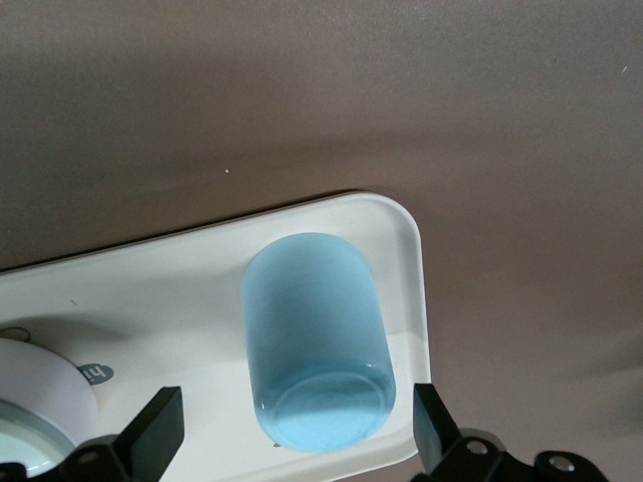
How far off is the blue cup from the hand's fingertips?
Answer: approximately 0.034 m
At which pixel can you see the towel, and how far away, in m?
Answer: not in this picture
